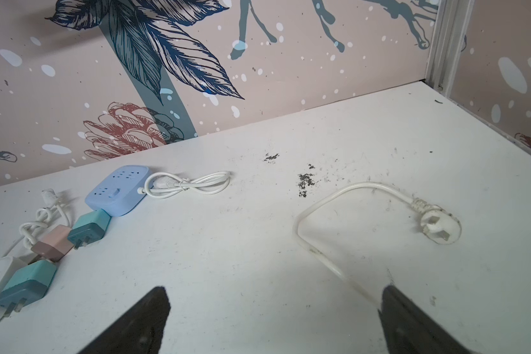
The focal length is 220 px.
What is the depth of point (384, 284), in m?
0.207
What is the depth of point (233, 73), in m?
0.476
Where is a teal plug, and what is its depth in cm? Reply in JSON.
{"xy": [88, 230], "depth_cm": 33.3}
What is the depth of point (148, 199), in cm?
39.5
